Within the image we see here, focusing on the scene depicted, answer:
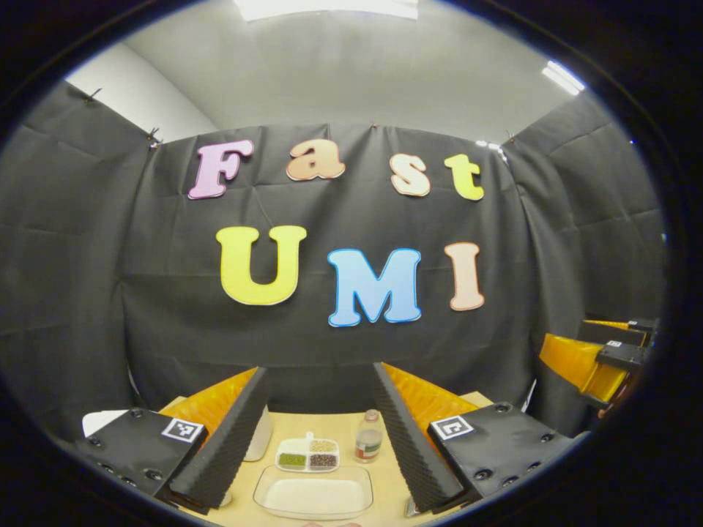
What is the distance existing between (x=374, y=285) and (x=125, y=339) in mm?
1152

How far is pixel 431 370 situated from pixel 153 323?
1176 mm

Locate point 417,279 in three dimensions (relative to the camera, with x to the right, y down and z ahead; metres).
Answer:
(0.256, 0.067, 0.872)

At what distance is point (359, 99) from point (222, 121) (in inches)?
57.18

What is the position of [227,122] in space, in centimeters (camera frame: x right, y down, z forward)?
(-125.2, -175.3, 180.9)

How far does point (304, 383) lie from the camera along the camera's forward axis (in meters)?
0.78

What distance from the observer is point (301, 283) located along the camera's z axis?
825 millimetres

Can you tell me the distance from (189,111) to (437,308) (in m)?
2.61

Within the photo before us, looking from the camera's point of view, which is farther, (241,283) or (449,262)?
(449,262)

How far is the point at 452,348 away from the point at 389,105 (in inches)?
91.11

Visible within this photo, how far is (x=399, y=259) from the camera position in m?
0.87

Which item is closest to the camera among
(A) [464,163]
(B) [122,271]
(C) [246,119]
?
(B) [122,271]

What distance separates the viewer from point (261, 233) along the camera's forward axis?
834mm

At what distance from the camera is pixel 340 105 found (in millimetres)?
1805

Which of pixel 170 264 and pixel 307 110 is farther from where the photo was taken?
pixel 307 110

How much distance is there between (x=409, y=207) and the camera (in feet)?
2.98

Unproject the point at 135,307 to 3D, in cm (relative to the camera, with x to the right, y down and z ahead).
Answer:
(-91.3, 21.7, 65.9)

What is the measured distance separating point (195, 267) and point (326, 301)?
1.754 feet

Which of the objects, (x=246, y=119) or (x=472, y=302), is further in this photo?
(x=246, y=119)

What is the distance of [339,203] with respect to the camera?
0.89 metres

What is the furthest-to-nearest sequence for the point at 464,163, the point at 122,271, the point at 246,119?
the point at 246,119 → the point at 464,163 → the point at 122,271

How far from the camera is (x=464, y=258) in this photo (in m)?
0.89

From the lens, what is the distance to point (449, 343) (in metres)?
0.84
